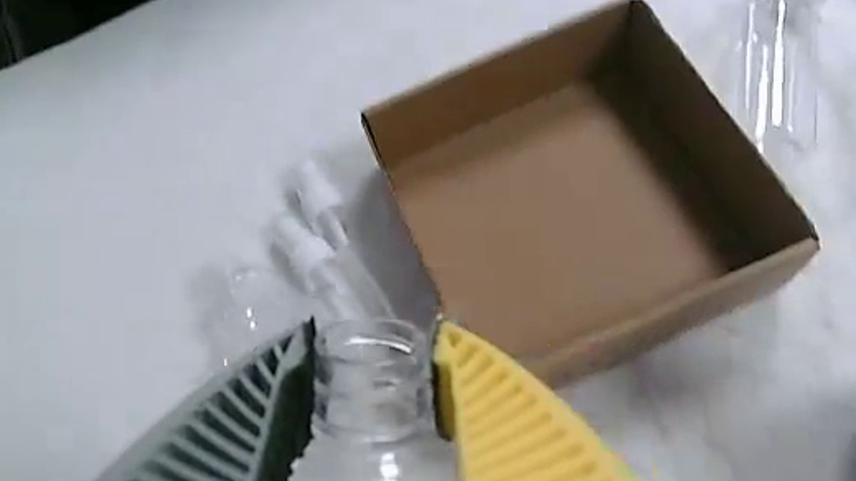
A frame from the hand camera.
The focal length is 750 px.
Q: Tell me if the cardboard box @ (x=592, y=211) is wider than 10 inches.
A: No
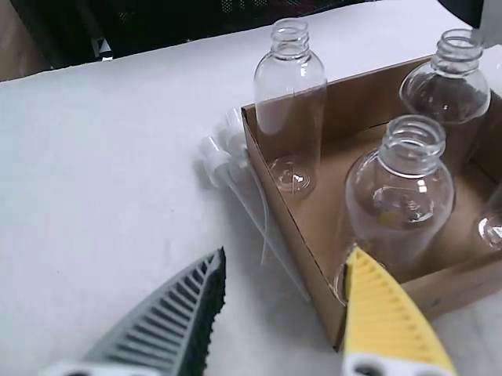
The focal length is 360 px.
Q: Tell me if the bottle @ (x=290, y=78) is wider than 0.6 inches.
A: Yes
